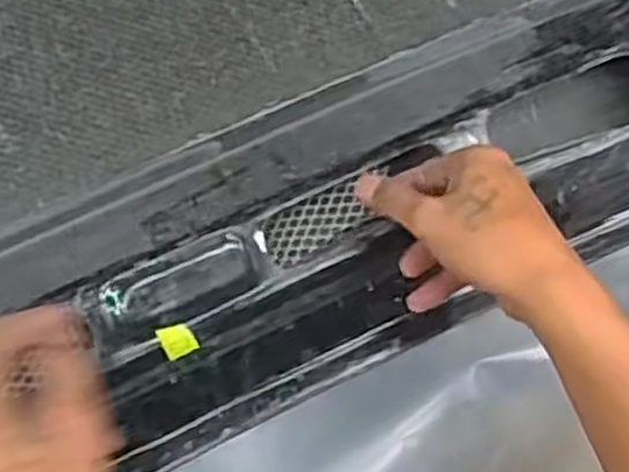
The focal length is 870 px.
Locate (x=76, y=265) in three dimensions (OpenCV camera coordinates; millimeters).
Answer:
(-142, 17, 531)

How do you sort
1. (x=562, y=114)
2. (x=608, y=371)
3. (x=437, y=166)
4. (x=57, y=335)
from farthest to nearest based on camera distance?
(x=562, y=114) > (x=437, y=166) > (x=57, y=335) > (x=608, y=371)

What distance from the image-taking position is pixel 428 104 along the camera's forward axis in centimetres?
57.6

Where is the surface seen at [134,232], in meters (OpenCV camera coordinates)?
(-0.110, -0.002, 0.542)

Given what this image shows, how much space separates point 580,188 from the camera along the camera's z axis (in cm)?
57.2

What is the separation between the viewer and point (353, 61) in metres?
0.63

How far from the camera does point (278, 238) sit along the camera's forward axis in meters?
0.54

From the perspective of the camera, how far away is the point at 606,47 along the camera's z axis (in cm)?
57.3

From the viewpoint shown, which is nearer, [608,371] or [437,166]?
[608,371]

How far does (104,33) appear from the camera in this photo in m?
0.65

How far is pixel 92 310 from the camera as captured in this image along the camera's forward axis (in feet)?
1.68

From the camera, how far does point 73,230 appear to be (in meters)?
0.56

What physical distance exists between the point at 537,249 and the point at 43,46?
1.335 feet

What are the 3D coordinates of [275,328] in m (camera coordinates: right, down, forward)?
(-0.024, 0.057, 0.539)

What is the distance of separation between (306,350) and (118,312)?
0.12 metres

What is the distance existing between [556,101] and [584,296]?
258mm

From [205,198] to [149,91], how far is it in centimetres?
11.8

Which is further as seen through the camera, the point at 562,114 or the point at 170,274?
the point at 562,114

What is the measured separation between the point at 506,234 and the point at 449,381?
0.577 feet

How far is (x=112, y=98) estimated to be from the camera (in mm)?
624

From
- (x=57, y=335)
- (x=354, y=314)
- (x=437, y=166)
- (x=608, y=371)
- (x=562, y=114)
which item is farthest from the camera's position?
(x=562, y=114)

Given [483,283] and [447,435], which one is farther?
[447,435]

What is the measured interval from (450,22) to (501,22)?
0.04 meters
